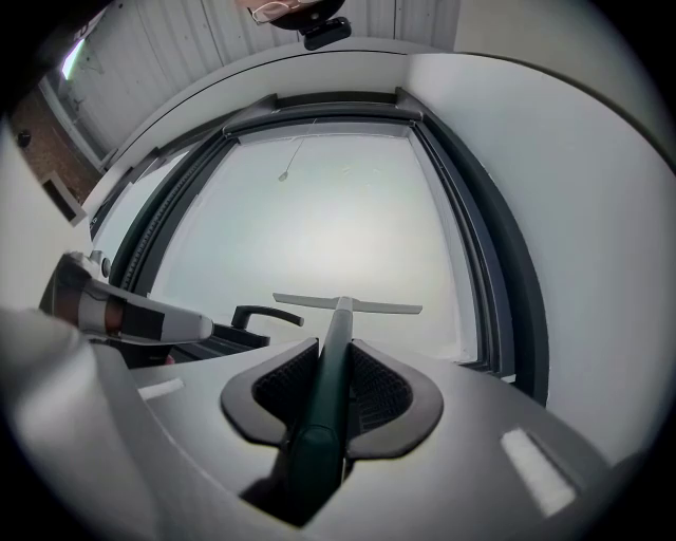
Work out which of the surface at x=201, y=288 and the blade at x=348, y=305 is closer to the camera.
Looks like the blade at x=348, y=305.

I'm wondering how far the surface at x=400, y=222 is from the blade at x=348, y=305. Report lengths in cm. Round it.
Approximately 25 cm.

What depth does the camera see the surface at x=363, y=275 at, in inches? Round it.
It's about 11 in away.

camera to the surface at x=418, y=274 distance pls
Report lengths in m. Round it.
Close to 0.28 m.

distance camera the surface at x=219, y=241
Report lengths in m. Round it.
I'd say 0.33 m.

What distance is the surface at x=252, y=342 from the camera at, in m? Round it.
The depth is 0.20 m.

